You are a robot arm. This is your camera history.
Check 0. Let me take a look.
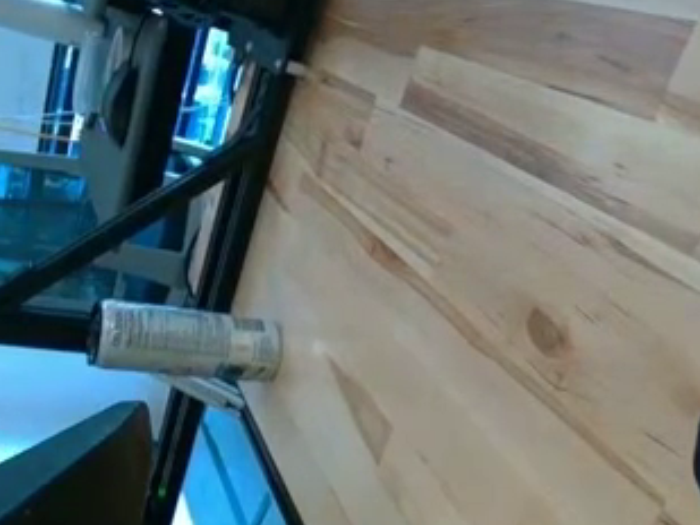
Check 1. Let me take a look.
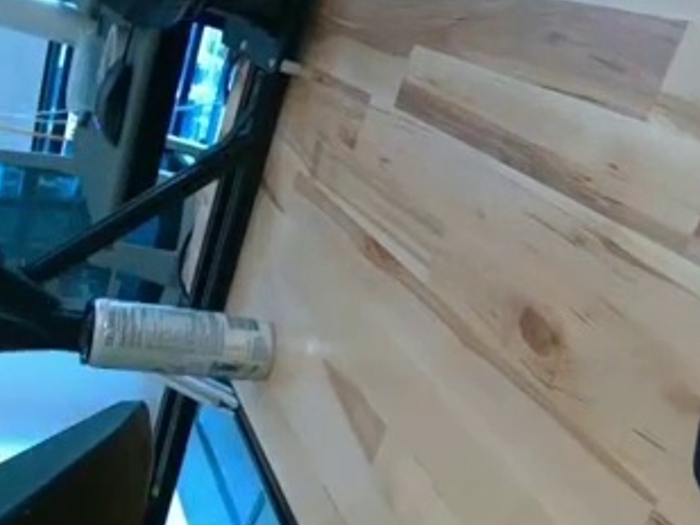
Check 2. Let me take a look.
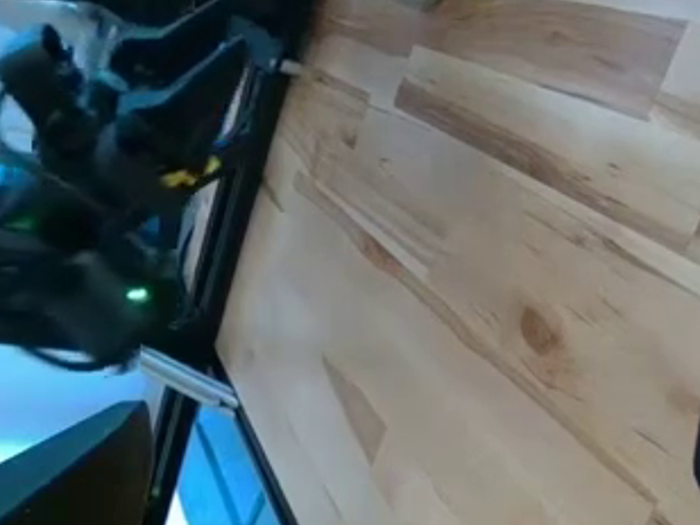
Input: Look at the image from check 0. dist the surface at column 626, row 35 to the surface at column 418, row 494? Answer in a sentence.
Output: Going straight from the surface at column 626, row 35 to the surface at column 418, row 494 covers 10.9 inches.
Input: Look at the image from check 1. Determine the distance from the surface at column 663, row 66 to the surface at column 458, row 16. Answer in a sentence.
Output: A straight line from the surface at column 663, row 66 to the surface at column 458, row 16 would be 7.2 inches long.
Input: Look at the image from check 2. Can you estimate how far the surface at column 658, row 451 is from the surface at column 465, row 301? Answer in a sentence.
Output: In the real scene, the surface at column 465, row 301 and the surface at column 658, row 451 are separated by 6.1 inches, point to point.
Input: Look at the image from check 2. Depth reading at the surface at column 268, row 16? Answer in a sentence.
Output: The estimated depth of the surface at column 268, row 16 from the camera is 27.6 inches.
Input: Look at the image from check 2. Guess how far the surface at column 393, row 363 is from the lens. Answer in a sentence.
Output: The distance between the lens and the surface at column 393, row 363 is 18.8 inches.
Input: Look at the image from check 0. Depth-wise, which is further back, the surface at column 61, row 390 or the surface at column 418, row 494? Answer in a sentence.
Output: Given the surface at column 61, row 390 and the surface at column 418, row 494, the farther one from the lens is the surface at column 61, row 390.
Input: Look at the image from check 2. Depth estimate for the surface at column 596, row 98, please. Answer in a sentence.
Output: The surface at column 596, row 98 sits 13.9 inches from the camera.
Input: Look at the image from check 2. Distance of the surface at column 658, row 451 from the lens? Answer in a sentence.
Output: The z-distance from the camera to the surface at column 658, row 451 is 11.3 inches.
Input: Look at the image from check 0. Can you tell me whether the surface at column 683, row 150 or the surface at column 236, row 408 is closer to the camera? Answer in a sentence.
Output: Of the surface at column 236, row 408 and the surface at column 683, row 150, the one nearer the lens is the surface at column 683, row 150.
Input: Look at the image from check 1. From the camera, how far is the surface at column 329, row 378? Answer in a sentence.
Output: Looking through the camera, the surface at column 329, row 378 is about 21.8 inches away.
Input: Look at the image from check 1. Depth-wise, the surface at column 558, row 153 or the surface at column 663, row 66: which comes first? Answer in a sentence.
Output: Checking the surface at column 558, row 153 against the surface at column 663, row 66, the one with less depth is the surface at column 663, row 66.
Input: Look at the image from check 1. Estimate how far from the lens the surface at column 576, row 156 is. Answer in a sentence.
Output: The distance between the lens and the surface at column 576, row 156 is 14.2 inches.
